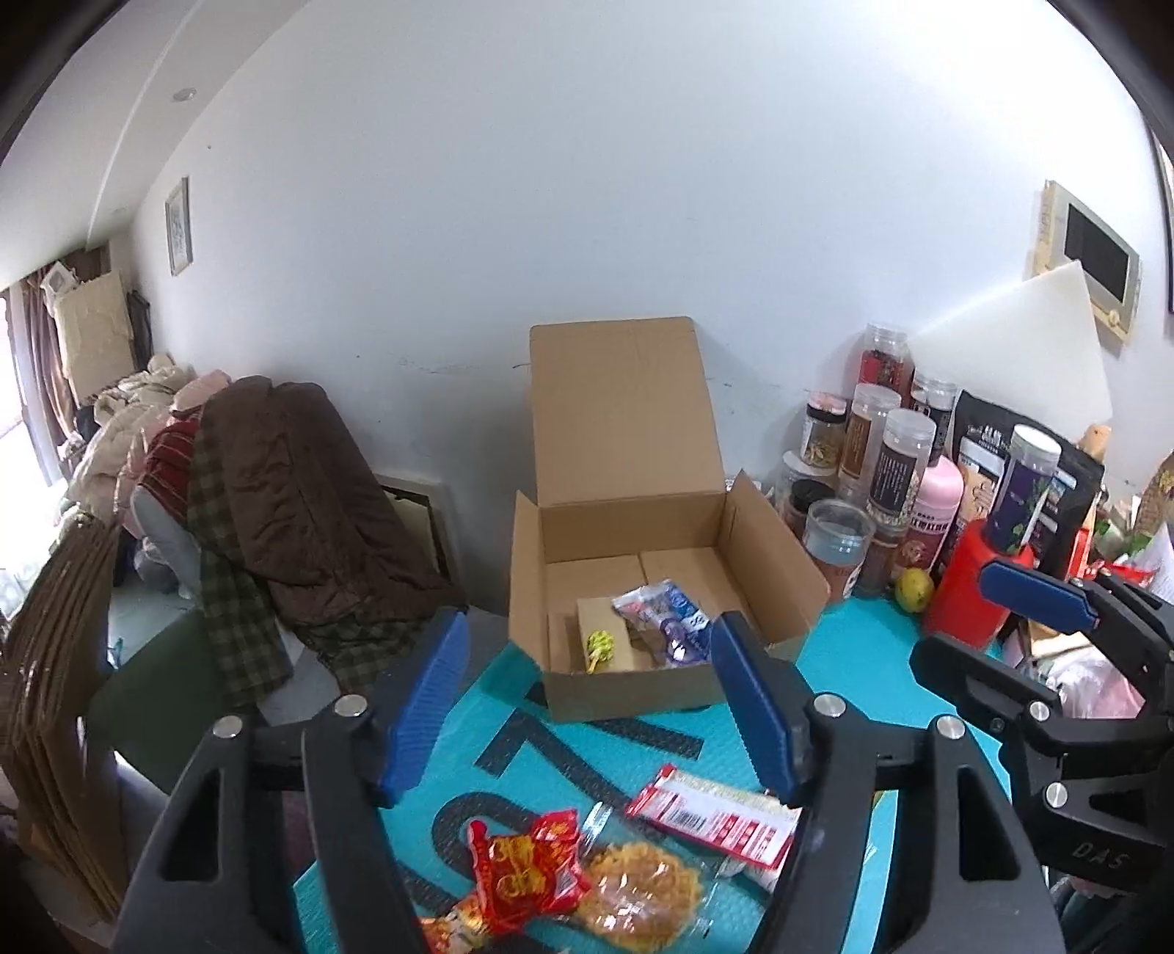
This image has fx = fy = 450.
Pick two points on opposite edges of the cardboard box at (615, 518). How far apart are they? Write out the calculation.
Physical size ≈ 27.0 cm
Edge pixels: (514, 526), (772, 508)
Apparent size = √((772 - 514)² + (526 - 508)²) = 259 px
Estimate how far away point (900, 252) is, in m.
0.406
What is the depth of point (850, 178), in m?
0.385
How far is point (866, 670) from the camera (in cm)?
38.8
